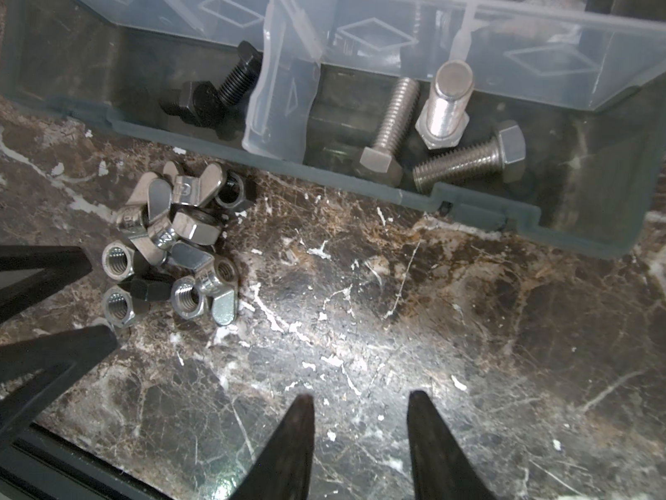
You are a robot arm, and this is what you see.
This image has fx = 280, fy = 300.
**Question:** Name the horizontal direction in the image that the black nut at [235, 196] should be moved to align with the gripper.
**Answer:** right

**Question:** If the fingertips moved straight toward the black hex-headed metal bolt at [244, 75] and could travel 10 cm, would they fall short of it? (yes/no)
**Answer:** yes

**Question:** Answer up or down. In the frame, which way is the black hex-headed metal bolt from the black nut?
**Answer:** up

